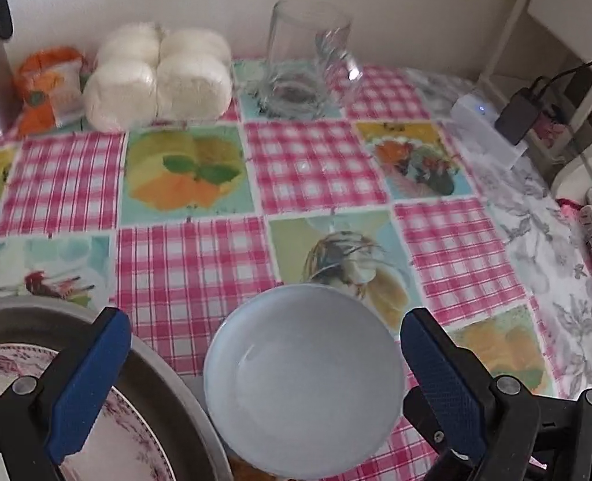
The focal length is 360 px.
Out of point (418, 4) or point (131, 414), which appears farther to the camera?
point (418, 4)

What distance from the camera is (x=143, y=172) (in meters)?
0.294

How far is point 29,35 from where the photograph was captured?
0.316m

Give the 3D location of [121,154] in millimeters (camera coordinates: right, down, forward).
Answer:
(-164, -81, 300)

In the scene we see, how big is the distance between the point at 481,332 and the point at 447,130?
0.265 metres

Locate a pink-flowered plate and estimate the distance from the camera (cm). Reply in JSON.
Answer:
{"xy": [126, 458], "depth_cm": 15.5}

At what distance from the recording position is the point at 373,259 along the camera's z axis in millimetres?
294

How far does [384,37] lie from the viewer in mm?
477

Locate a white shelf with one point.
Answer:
(573, 17)

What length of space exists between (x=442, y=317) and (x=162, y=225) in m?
0.245

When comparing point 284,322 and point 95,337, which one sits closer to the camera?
point 95,337

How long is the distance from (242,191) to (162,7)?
29.1cm

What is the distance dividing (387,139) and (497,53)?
347mm

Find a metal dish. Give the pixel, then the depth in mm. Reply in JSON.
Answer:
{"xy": [200, 440], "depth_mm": 153}

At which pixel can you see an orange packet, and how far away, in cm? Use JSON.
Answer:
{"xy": [51, 87], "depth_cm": 28.0}

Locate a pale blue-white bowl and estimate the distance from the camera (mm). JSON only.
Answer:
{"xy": [304, 380], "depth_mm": 211}

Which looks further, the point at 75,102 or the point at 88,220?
the point at 75,102

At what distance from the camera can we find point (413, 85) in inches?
17.77

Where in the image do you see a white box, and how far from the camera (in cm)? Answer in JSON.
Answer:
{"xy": [488, 129], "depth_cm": 40.2}

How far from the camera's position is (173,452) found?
0.148 metres

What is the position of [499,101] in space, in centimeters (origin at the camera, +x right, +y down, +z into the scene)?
(35.2, -22.6, 50.0)

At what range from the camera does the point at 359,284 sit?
0.920 feet

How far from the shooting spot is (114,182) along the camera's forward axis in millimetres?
283
